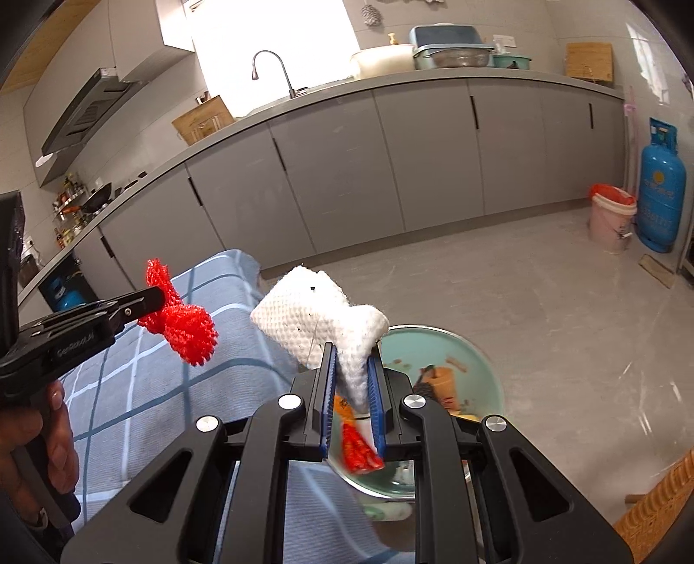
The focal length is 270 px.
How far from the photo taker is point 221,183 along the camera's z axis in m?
1.02

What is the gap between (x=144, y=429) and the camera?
188 millimetres

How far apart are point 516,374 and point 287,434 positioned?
2.485 ft

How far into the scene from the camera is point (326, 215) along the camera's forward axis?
1.14 meters

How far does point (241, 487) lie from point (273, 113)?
1.11 meters

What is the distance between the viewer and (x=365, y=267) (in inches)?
47.50

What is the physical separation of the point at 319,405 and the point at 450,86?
1173 millimetres

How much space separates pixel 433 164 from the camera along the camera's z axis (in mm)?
1002

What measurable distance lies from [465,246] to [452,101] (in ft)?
2.11

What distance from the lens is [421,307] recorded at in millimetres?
928

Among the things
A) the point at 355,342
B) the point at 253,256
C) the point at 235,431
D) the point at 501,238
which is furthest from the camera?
the point at 253,256

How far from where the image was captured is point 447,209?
1.13 metres

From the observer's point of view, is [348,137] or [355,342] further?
[348,137]

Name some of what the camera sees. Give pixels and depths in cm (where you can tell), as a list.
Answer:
- waste bin (484, 368): 27.5 cm
- cloth (130, 411)
- paper towel (312, 317): 13.6 cm

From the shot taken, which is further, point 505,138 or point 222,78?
point 222,78

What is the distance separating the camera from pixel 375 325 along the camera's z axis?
0.369ft

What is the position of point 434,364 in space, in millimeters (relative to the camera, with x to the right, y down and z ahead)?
(124, 114, 360)

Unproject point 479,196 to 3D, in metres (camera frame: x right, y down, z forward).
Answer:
(0.609, -0.409, 1.081)
